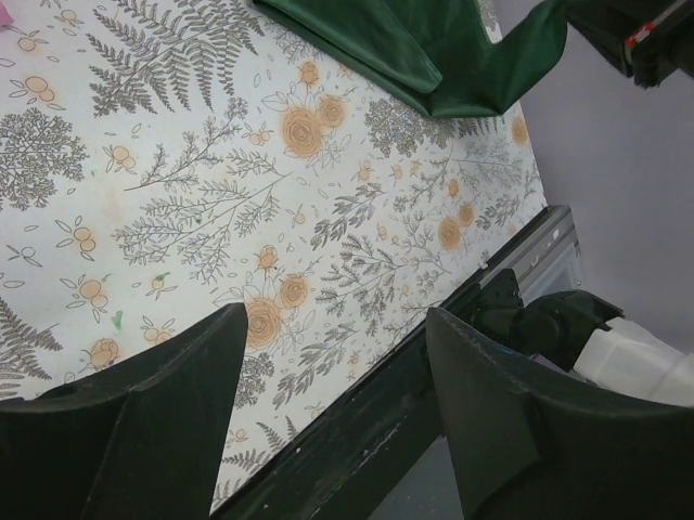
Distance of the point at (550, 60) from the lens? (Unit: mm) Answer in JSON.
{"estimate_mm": 412}

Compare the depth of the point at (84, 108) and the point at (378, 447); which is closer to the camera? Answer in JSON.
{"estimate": "point at (84, 108)"}

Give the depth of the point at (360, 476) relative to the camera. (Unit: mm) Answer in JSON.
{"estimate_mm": 422}

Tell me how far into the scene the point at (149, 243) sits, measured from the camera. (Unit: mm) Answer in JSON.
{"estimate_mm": 303}

